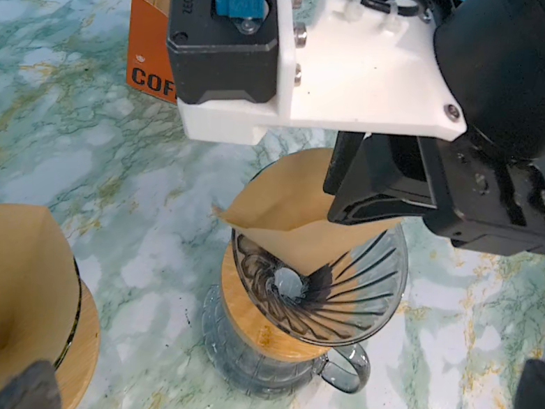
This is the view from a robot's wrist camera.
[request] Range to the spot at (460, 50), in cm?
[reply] about 14.4 cm
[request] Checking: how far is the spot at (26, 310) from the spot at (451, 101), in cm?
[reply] about 23.9 cm
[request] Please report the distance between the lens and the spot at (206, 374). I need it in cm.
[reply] about 40.9 cm
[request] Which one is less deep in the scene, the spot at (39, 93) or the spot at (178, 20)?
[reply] the spot at (178, 20)
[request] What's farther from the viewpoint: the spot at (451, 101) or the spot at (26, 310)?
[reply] the spot at (26, 310)
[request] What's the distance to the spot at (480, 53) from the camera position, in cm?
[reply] about 13.9 cm
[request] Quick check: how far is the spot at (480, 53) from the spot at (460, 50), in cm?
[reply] about 0.7 cm
